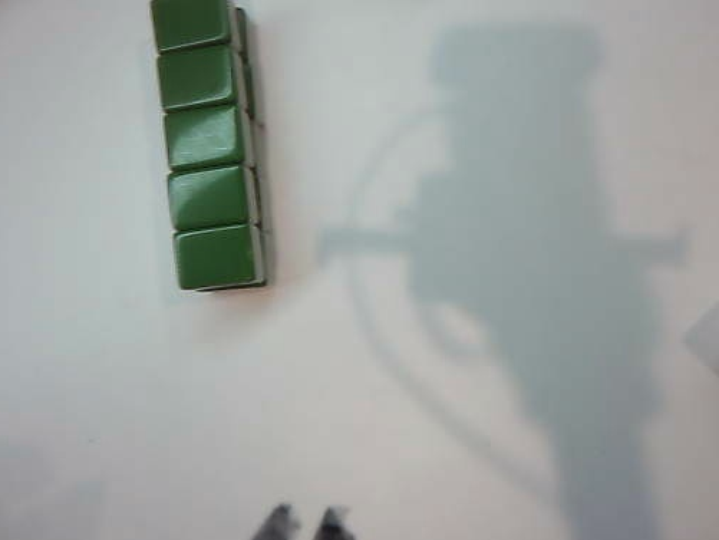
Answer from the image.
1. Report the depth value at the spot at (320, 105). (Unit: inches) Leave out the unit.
15.7
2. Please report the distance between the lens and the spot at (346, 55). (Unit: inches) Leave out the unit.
15.6
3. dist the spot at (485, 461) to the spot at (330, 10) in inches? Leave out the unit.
11.2
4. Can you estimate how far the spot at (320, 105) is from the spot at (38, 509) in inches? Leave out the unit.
12.2
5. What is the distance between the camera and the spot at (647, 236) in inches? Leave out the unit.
14.3
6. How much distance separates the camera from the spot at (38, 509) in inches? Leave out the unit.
16.3
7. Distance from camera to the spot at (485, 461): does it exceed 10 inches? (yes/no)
yes
